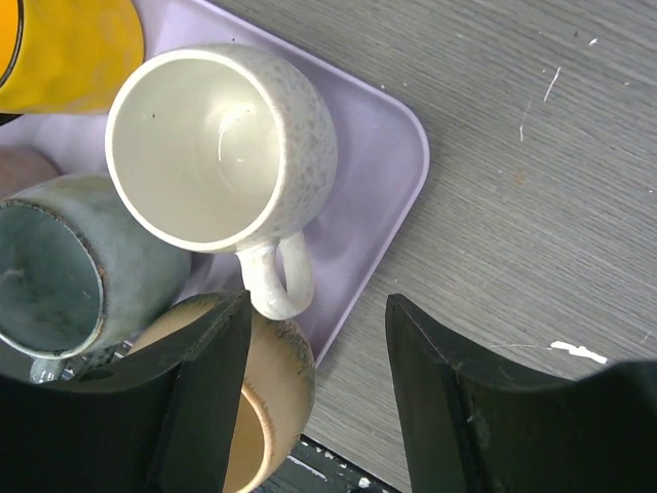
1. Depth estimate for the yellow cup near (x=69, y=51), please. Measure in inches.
I'd say 7.2 inches.
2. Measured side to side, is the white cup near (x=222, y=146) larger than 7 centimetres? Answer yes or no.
Yes.
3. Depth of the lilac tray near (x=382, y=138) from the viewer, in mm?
The depth is 224 millimetres.
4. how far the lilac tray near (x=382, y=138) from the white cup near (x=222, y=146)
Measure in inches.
Just about 3.8 inches.
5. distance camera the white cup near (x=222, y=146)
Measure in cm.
24.3 centimetres.
